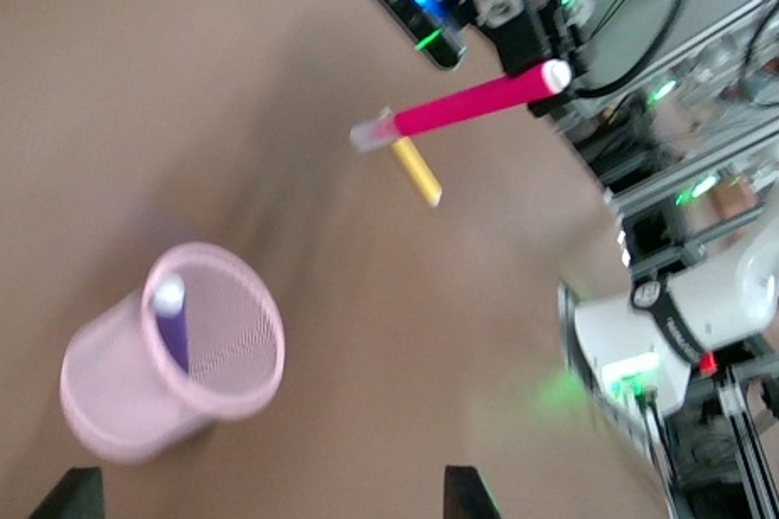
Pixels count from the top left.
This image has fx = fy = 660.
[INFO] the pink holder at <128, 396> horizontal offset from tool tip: 3.3 in to the left.
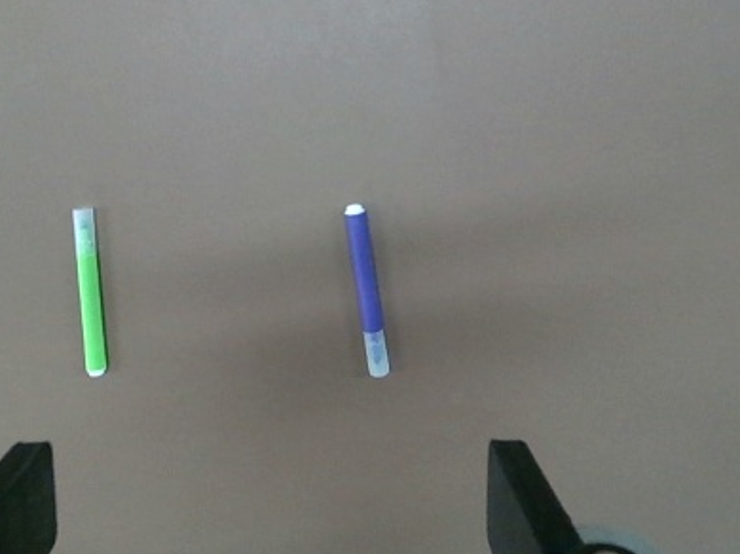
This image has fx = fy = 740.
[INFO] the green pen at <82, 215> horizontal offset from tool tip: 6.7 in to the left.
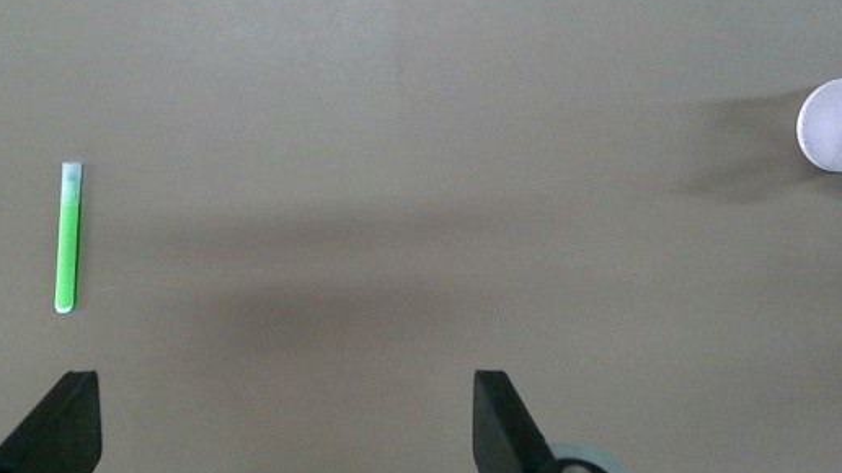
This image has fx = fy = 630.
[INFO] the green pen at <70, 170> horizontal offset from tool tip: 8.3 in to the left.
